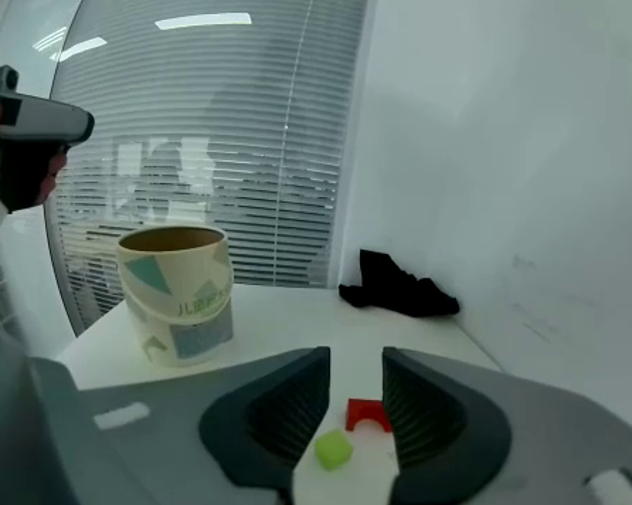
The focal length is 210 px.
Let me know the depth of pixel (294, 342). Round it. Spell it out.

forty centimetres

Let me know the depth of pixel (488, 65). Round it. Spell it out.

thirty centimetres

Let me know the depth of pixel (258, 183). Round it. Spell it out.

fifty-seven centimetres

